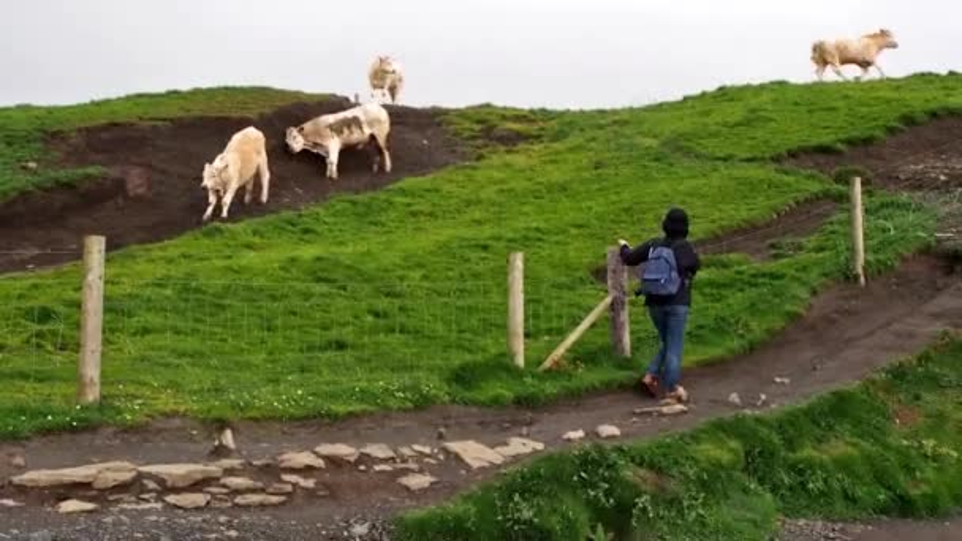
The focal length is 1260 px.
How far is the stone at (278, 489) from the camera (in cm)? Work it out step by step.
Endpoints: (266, 489), (294, 488)
Real size ≈ 24.1 cm
Size in pixels = √((294 − 266)² + (489 − 488)²) = 28 px
Distance = focal length × real size / size in pixels = 1260 × 24.1 / 28 = 1084.5 cm
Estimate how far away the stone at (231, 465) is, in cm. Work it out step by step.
Endpoints: (212, 464), (246, 464)
Real size ≈ 29.7 cm
Size in pixels = 246 − 212 = 34 px
Distance = focal length × real size / size in pixels = 1260 × 29.7 / 34 = 1100.6 cm
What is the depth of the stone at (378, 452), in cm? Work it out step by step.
Endpoints: (359, 451), (396, 453)
Real size ≈ 34.9 cm
Size in pixels = √((396 − 359)² + (453 − 451)²) = 37 px
Distance = focal length × real size / size in pixels = 1260 × 34.9 / 37 = 1188.5 cm
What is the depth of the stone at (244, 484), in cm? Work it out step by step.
Endpoints: (218, 481), (264, 486)
Real size ≈ 39.0 cm
Size in pixels = √((264 − 218)² + (486 − 481)²) = 46 px
Distance = focal length × real size / size in pixels = 1260 × 39.0 / 46 = 1068.3 cm
